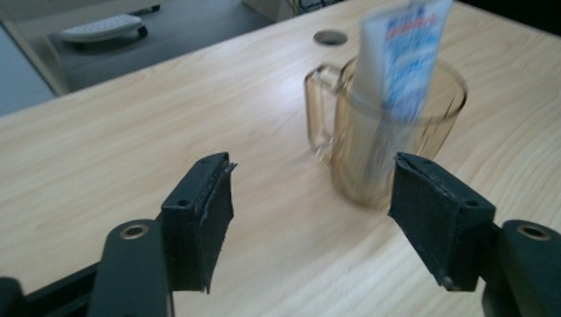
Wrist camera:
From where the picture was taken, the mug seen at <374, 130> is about 19 cm away.
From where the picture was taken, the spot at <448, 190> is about 7 cm away.
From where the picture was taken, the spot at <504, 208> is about 24 cm away.
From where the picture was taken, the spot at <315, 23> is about 45 cm away.
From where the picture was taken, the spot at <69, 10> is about 103 cm away.
